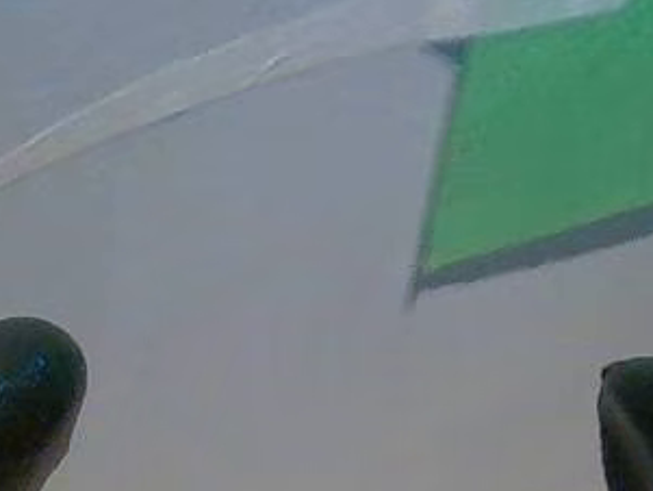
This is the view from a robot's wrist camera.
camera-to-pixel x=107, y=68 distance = 0.23m
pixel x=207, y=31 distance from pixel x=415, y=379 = 0.21m
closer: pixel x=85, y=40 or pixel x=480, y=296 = pixel x=85, y=40
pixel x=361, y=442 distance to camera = 0.40m
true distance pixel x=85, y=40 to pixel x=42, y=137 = 0.03m
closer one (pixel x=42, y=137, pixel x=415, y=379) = pixel x=42, y=137
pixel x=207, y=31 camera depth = 0.24m
